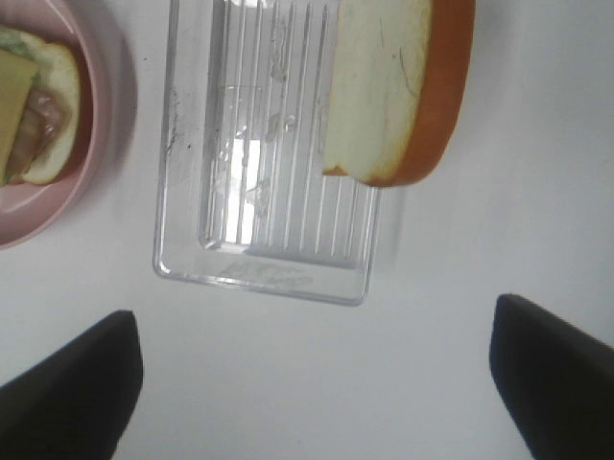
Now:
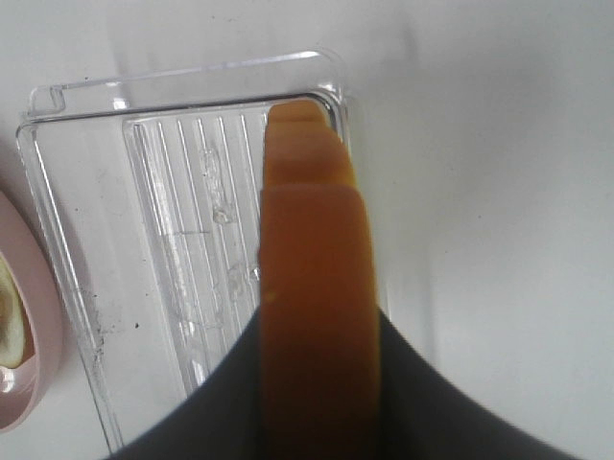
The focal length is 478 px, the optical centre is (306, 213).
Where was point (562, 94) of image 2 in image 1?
[512, 22]
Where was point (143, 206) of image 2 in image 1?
[212, 60]
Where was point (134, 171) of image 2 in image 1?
[213, 32]
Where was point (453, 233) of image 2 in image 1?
hidden
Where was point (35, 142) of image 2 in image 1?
out of view
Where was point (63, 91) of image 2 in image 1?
out of view
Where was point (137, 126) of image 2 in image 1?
[226, 0]
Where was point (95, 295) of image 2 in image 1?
[139, 134]
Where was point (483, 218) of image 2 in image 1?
hidden
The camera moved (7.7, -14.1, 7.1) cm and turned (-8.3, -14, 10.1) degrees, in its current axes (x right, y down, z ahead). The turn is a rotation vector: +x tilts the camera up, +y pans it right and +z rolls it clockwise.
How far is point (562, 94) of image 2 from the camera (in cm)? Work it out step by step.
Same point in image 1: (512, 22)
Lens distortion: small
Without the rotation = (512, 22) rotated by (8.3, 14, -10.1) degrees = (641, -156)
Shift in y = -156 − 94 = -250 px
Pixels from centre = -156 − 213 = -369 px
Depth = (focal length × move down − pixels from centre × move ahead) ÷ shift = (478 × (-14.1) − (-369) × 7.1) ÷ (-250) = (-6739.8 − (-2619.9)) ÷ (-250) = -4119.9 ÷ (-250) = 16.5 cm
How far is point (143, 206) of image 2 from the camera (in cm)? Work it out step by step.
Same point in image 1: (212, 60)
Lens distortion: small
Without the rotation = (212, 60) rotated by (8.3, 14, -10.1) degrees = (295, -6)
Shift in y = -6 − 206 = -212 px
Pixels from centre = -6 − 213 = -219 px
Depth = (focal length × move down − pixels from centre × move ahead) ÷ shift = (478 × (-14.1) − (-219) × 7.1) ÷ (-212) = (-6739.8 − (-1554.9)) ÷ (-212) = -5184.9 ÷ (-212) = 24.5 cm
